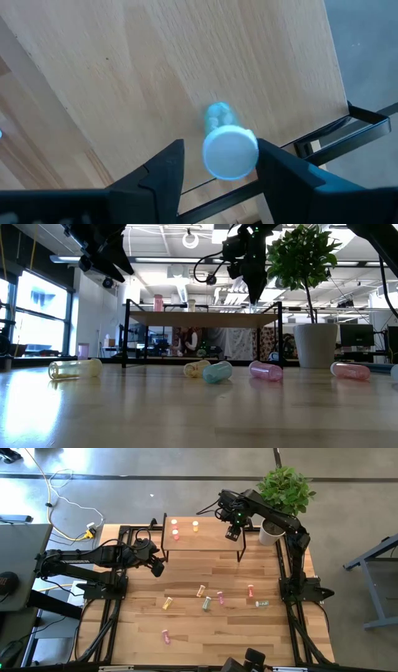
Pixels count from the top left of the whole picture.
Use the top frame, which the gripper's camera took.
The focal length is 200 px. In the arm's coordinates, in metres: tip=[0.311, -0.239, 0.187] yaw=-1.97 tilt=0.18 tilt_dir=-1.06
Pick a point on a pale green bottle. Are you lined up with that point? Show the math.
Pale green bottle: pixel (227, 144)
Going straight down, the gripper lands at: (222, 146)
Offset right in the image ~ -0.001 m
Offset up in the image ~ 0.008 m
Image right, in the arm's axes = (cos(yaw), sin(yaw)) = (cos(-1.97), sin(-1.97)) = (-0.389, -0.921)
Image up, in the arm's axes = (-sin(yaw), cos(yaw)) = (0.921, -0.389)
Move = offset right * image right + offset up * image up = -0.001 * (-0.389, -0.921) + 0.008 * (0.921, -0.389) = (0.008, -0.002) m
Target = tip + move = (0.311, -0.239) + (0.008, -0.002) = (0.319, -0.241) m
Length of the move = sqrt(0.008**2 + (-0.002)**2) = 0.008 m
Lined up (within 0.02 m)? 0.008 < 0.02, so yes
